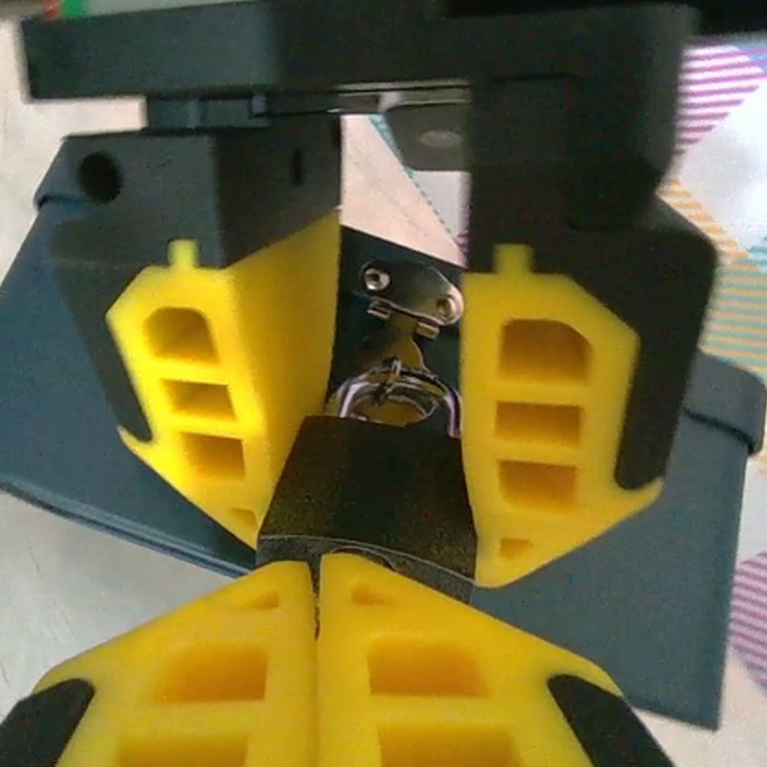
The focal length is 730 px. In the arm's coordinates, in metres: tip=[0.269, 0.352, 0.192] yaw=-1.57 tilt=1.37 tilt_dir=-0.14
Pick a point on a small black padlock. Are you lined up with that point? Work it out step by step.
Small black padlock: pixel (370, 493)
Spot straight below the gripper: below the picture
Error right in the picture ≈ 0.005 m
Error up in the picture ≈ 0.016 m
Picture right, in the arm's axes = (cos(yaw), sin(yaw)) = (cos(-1.57), sin(-1.57)) = (0.001, -1.000)
Picture up, in the arm's axes = (-sin(yaw), cos(yaw)) = (1.000, 0.001)
Move = error right × picture right + error up × picture up = 0.005 × (0.001, -1.000) + 0.016 × (1.000, 0.001) = (0.016, -0.005) m
Goal = tip + move = (0.269, 0.352) + (0.016, -0.005) = (0.285, 0.347) m
Length of the move = √(0.016² + (-0.005)²) = 0.017 m
Lined up (within 0.02 m)? 0.017 < 0.02, so yes
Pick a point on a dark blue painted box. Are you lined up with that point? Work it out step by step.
Dark blue painted box: pixel (22, 401)
Spot straight below the gripper: below the picture
Error right in the picture ≈ -0.038 m
Error up in the picture ≈ 0.052 m
Picture right, in the arm's axes = (cos(yaw), sin(yaw)) = (cos(-1.57), sin(-1.57)) = (0.001, -1.000)
Picture up, in the arm's axes = (-sin(yaw), cos(yaw)) = (1.000, 0.001)
Move = error right × picture right + error up × picture up = -0.038 × (0.001, -1.000) + 0.052 × (1.000, 0.001) = (0.052, 0.038) m
Goal = tip + move = (0.269, 0.352) + (0.052, 0.038) = (0.321, 0.390) m
Length of the move = √(0.052² + 0.038²) = 0.064 m
Lined up (within 0.02 m)? 0.064 ≥ 0.02, so no
